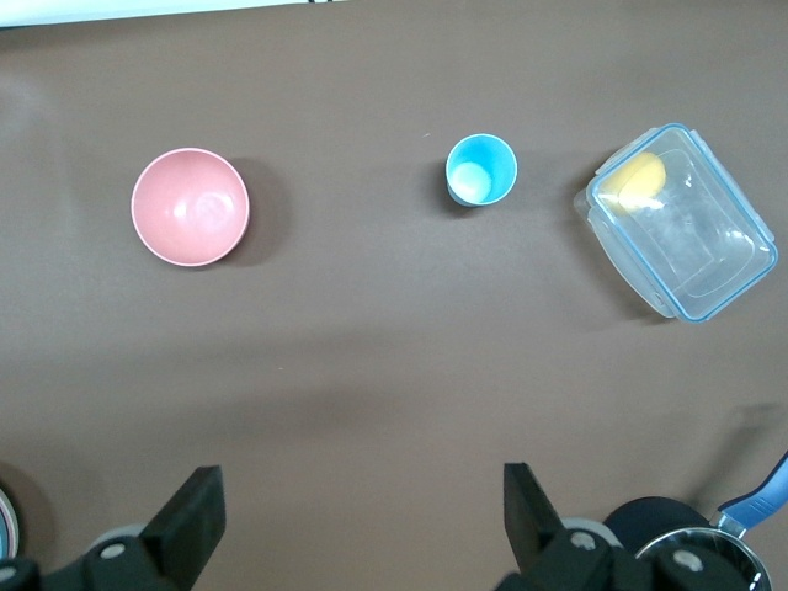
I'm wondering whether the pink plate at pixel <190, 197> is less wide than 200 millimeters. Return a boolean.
true
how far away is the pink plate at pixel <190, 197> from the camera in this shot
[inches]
About 23.1 inches.
